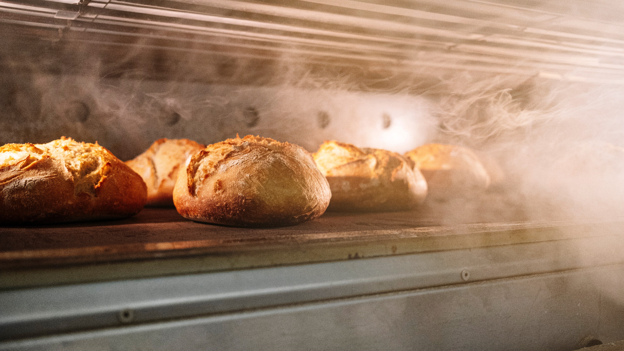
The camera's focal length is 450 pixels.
1. How long is the golden brown bread roll located at (252, 184) in actual size? A rough figure will do.
Around 19 centimeters, longest side.
